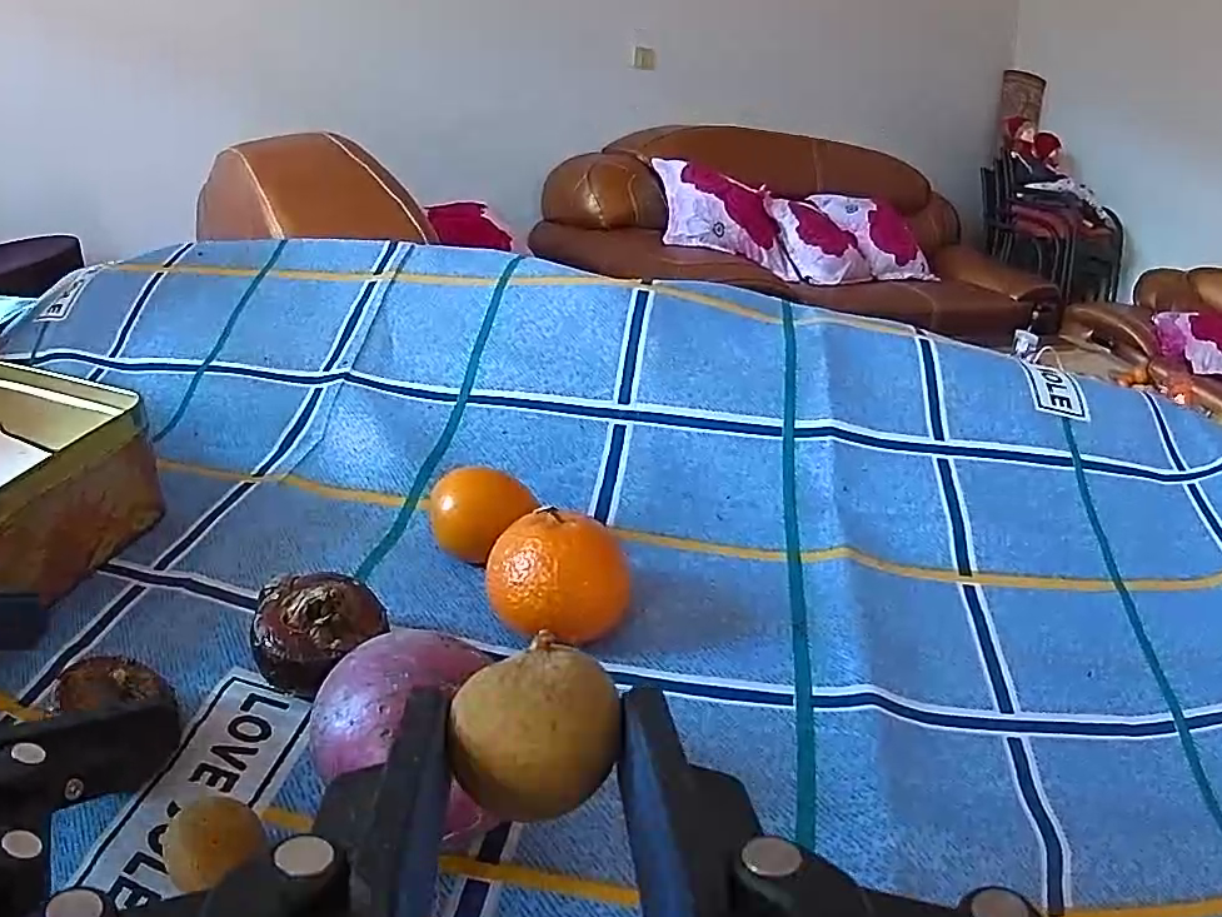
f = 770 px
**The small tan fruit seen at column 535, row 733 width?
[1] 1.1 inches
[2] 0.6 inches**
1

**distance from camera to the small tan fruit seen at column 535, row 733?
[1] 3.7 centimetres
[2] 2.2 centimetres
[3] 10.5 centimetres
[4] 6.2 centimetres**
3

